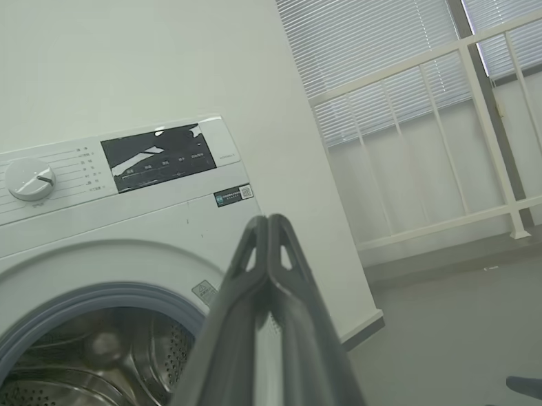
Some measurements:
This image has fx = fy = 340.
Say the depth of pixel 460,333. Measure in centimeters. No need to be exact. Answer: approximately 113 cm
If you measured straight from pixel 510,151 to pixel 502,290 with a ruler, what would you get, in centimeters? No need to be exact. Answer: approximately 71 cm
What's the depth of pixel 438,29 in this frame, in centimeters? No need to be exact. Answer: approximately 154 cm
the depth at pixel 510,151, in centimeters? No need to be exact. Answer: approximately 158 cm
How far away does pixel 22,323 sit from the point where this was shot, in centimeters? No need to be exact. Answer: approximately 43 cm
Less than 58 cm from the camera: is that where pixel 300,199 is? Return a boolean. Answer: false
